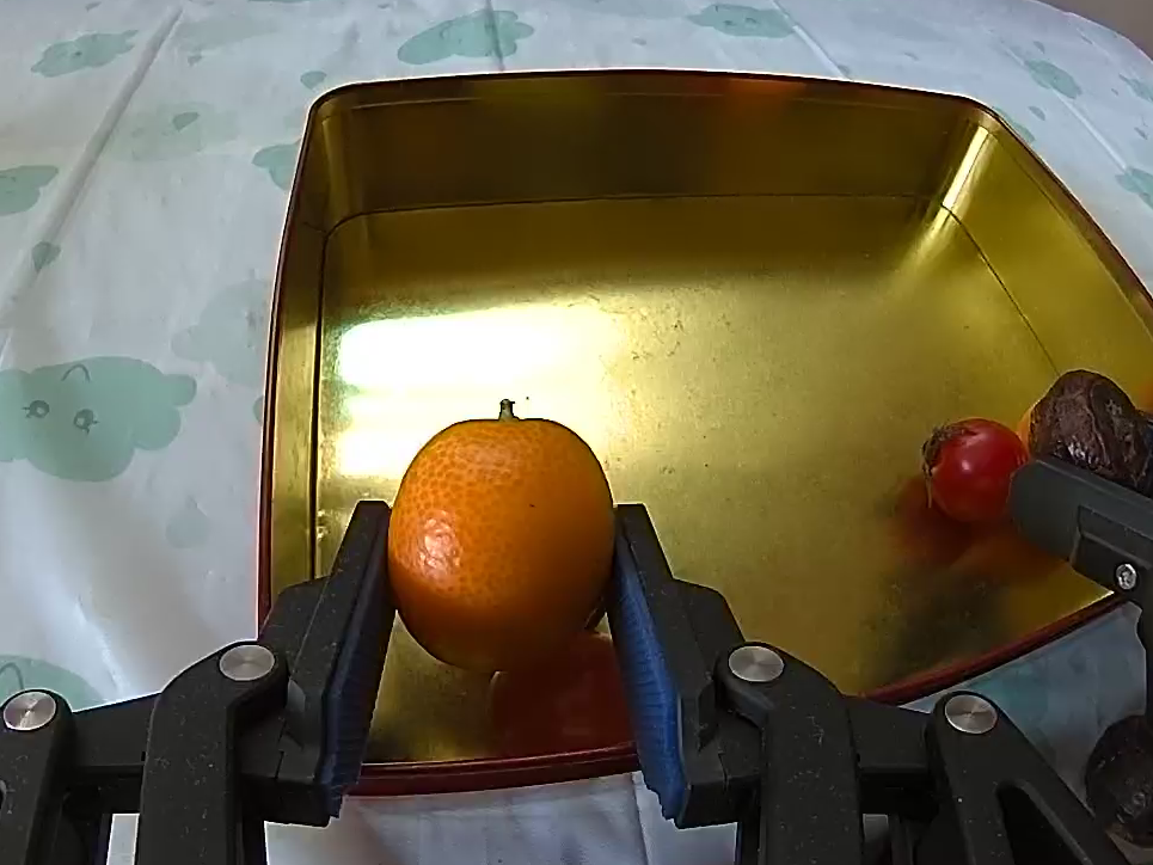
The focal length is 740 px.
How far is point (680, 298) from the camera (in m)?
0.215
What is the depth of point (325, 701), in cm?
7.2
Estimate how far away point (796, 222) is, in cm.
24.0
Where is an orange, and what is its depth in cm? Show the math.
Pixel: (503, 507)
Opposite edges: (388, 537), (612, 537)
Size in the image = 612 - 388 = 224 px
True size ≈ 3.3 cm
Distance = focal length × true size / size in the image = 740 × 3.3 / 224 = 10.9 cm
